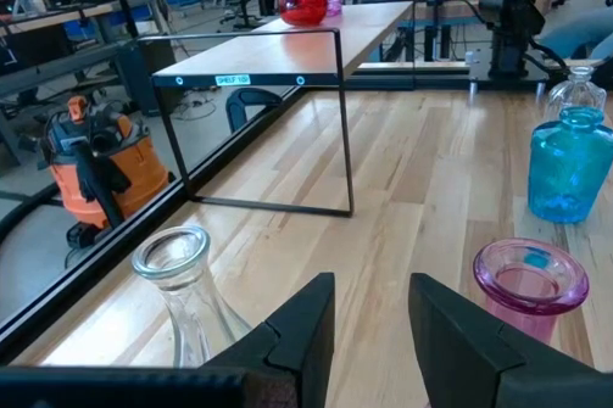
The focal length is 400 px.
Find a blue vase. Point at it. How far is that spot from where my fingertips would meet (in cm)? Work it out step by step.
Where the fingertips would meet: at (378, 291), depth ≈ 11.0 cm
Blue vase: at (575, 145), depth ≈ 33.2 cm
Forward = object depth - fingertip depth = 33.2 - 11.0 = 22.2 cm
Right of the fingertips ≈ 18.8 cm
Down from the fingertips ≈ -8.4 cm
Straight-line distance = sqrt(forward^2 + right^2 + down^2) = sqrt(22.2^2 + 18.8^2 + (-8.4)^2) = 30.3 cm
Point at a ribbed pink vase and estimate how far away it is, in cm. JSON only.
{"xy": [529, 275], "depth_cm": 13.0}
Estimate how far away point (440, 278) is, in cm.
33.0
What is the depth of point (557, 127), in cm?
34.5
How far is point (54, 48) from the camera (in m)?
3.15
